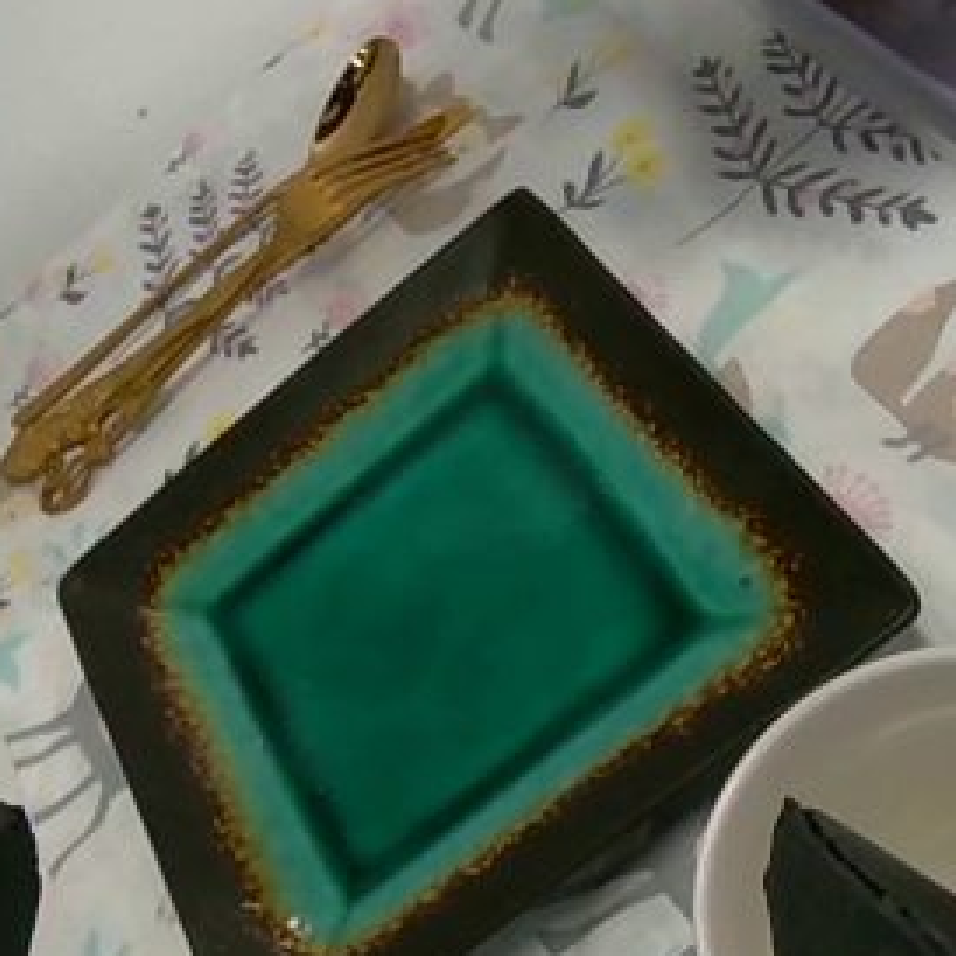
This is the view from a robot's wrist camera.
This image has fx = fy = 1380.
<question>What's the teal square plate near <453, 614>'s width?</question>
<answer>roughly 20.9 cm</answer>
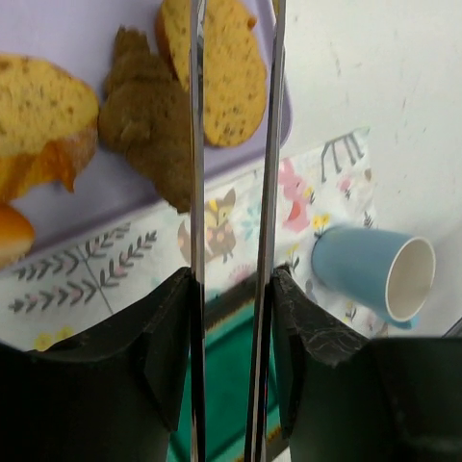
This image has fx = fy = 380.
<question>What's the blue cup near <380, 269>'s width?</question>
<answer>roughly 7.4 cm</answer>
